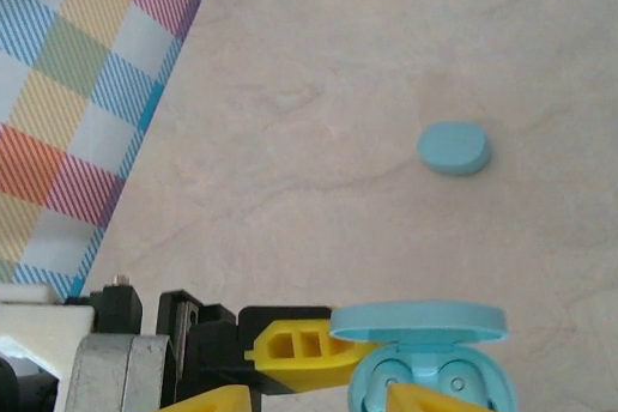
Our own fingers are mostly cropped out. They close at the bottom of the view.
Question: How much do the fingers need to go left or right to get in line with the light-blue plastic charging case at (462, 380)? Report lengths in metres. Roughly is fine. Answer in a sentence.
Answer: For the fingers to line up with the light-blue plastic charging case at (462, 380), the hand should shift 0.05 m to the right.

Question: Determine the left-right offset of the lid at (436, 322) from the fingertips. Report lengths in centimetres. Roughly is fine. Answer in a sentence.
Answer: Measured sideways from the fingers, the position of the lid at (436, 322) is 4 cm to the right.

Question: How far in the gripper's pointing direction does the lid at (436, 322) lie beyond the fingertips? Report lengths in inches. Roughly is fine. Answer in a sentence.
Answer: In the gripper's forward direction, the gap from the tips to the lid at (436, 322) measures 2 in.

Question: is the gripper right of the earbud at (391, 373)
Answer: no

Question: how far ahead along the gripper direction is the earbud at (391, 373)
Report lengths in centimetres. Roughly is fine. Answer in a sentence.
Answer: The fingertips would draw even with the earbud at (391, 373) after a forward move of 6 cm.

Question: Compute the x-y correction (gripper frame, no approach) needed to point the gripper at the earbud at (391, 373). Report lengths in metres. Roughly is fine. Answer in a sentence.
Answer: Aligning the claw with the earbud at (391, 373) in the end effector's frame takes 0.03 m to the right and 0.05 m down.

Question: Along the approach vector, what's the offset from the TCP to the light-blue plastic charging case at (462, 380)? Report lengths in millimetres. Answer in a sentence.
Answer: Only counting the approach direction, the light-blue plastic charging case at (462, 380) is forward of the fingertip plane by 52 mm.

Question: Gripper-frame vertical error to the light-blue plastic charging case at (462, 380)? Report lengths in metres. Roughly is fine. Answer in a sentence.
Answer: The up/down move of the end effector in its own frame that lines it up with the light-blue plastic charging case at (462, 380) is 0.04 m down.

